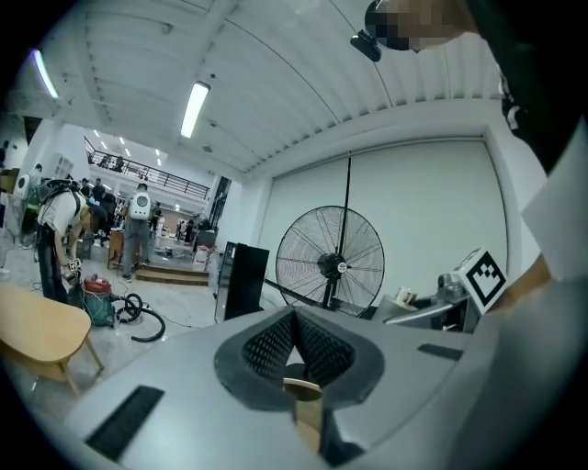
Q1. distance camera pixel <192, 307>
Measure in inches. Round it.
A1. 67 inches.

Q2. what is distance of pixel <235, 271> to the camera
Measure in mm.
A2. 1357 millimeters.

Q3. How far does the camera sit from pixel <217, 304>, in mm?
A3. 1547 millimeters.

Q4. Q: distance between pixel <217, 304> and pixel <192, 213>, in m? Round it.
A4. 7.96 meters.

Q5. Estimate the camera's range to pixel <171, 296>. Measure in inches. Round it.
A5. 67 inches.

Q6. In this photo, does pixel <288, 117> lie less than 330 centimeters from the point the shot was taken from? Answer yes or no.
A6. Yes.

